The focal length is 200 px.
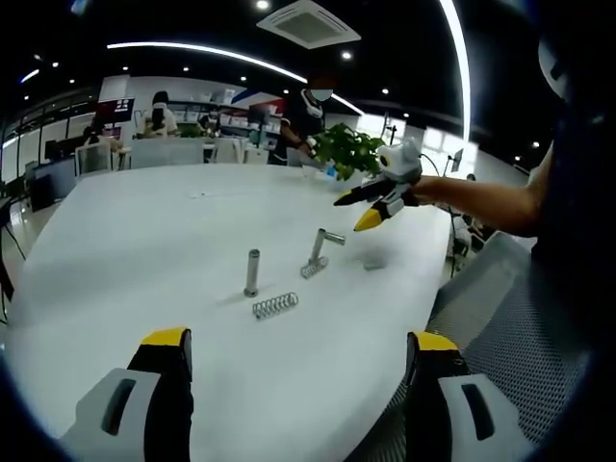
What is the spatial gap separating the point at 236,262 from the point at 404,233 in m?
0.515

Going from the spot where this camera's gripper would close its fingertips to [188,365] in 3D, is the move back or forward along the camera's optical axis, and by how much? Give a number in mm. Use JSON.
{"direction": "back", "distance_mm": 49}

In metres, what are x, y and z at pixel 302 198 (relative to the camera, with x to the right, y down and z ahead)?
(-0.004, -0.135, 0.678)

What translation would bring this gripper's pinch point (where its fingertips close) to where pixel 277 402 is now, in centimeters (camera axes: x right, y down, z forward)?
(-2.4, 7.1, 0.7)

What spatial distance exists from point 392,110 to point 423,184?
16.873ft

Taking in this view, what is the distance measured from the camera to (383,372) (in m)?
0.162

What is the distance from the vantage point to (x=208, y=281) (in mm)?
231

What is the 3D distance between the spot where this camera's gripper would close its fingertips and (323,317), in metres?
0.114

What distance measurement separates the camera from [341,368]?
0.164 m

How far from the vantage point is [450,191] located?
30.8 centimetres

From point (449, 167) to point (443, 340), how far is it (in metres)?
3.320

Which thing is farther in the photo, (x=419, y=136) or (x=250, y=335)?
(x=419, y=136)

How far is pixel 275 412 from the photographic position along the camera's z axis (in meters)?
0.114

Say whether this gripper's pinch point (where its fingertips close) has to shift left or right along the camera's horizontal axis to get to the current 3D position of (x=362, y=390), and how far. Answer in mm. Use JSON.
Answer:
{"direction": "right", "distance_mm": 50}

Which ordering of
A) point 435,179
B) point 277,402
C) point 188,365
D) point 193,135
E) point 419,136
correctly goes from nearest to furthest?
point 188,365, point 277,402, point 435,179, point 193,135, point 419,136

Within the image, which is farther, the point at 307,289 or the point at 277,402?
the point at 307,289

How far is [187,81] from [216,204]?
478.0 centimetres

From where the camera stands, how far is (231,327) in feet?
0.596

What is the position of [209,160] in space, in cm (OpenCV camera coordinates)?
(-138.8, -115.5, 261.3)

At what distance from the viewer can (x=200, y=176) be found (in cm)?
72.4

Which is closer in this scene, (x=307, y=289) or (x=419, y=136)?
(x=307, y=289)

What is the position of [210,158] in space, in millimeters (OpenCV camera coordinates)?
(-1367, -1178, 2598)

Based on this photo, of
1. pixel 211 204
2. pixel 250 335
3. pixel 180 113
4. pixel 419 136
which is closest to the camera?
pixel 250 335

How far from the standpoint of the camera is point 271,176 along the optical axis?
0.962 m

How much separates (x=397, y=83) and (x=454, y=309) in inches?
177.47

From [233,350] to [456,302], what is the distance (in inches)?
13.92

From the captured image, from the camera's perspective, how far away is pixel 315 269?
30.4 cm
